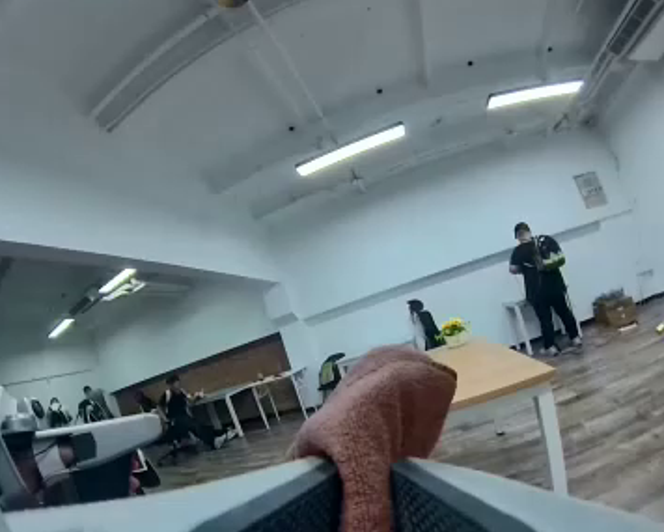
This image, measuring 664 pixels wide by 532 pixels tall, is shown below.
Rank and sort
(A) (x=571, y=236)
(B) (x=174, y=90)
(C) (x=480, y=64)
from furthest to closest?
1. (A) (x=571, y=236)
2. (C) (x=480, y=64)
3. (B) (x=174, y=90)

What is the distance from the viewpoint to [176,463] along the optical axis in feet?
10.40

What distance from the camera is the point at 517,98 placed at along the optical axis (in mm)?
2445

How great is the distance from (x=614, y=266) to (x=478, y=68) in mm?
3402

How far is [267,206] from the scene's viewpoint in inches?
167.15

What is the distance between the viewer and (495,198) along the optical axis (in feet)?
12.19

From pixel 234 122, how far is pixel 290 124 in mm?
612

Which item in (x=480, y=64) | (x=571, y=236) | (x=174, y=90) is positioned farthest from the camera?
(x=571, y=236)

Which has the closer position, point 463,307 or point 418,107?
point 418,107

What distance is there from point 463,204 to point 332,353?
9.805 ft

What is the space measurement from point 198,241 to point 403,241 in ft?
8.81

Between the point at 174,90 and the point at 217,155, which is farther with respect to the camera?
the point at 217,155

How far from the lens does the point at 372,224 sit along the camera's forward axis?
4195mm

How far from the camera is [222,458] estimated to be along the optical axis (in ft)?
9.76

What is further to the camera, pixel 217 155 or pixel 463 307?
pixel 463 307

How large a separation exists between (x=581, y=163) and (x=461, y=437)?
4440mm

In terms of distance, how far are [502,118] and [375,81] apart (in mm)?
1956

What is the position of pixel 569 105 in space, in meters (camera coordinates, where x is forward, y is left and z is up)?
(2.944, -3.157, 2.406)

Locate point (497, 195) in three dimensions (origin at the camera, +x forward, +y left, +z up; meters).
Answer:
(3.714, -2.363, 1.114)

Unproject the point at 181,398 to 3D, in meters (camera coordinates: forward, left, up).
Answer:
(3.963, 2.454, -2.005)

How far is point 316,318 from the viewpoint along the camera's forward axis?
14.350ft

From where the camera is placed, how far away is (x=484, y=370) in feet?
3.04

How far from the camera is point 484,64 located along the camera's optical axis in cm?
267.7
